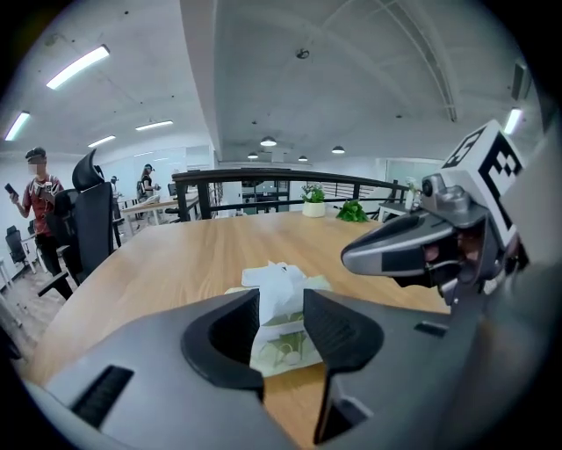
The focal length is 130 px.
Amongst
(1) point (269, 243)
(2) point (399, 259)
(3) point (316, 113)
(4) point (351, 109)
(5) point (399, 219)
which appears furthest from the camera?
(3) point (316, 113)

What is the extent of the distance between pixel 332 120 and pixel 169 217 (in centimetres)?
599.4

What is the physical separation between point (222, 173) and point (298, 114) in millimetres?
4666

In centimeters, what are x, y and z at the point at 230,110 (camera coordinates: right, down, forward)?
(-152.8, -353.6, 317.6)

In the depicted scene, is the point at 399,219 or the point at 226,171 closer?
the point at 399,219

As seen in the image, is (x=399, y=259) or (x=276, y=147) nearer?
(x=399, y=259)

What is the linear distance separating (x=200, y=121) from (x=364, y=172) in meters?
6.770

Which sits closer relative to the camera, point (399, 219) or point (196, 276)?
point (399, 219)

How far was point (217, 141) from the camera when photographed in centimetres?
325.4

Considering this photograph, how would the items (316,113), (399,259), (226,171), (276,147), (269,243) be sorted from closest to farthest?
(399,259) → (269,243) → (226,171) → (316,113) → (276,147)

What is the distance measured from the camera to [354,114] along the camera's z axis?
10.822 feet

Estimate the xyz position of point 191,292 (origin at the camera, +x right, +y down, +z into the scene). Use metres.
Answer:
(-0.170, 0.129, 0.212)

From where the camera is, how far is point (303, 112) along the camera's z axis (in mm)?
3573

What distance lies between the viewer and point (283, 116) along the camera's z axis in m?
3.794

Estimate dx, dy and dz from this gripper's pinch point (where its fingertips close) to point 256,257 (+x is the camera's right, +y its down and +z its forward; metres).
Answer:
(-0.069, 0.032, 0.229)

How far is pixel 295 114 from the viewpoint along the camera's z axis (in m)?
3.714

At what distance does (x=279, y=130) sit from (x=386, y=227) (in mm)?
5963

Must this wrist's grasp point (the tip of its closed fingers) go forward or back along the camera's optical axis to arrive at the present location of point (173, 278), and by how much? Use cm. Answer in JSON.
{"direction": "forward", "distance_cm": 13.0}

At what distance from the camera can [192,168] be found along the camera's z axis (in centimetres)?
449.5

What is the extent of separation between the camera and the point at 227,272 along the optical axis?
27.7cm

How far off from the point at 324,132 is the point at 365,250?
6.309 m

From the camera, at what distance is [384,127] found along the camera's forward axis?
11.258 feet

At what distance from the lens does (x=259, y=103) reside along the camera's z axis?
3062 mm

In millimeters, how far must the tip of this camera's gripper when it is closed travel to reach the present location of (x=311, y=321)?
34

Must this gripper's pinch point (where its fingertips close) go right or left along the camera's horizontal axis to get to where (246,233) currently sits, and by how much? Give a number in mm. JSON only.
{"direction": "left", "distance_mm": 137}

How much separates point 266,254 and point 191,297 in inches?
8.16

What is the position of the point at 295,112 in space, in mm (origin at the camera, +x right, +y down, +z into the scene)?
(503, -3746, 3627)
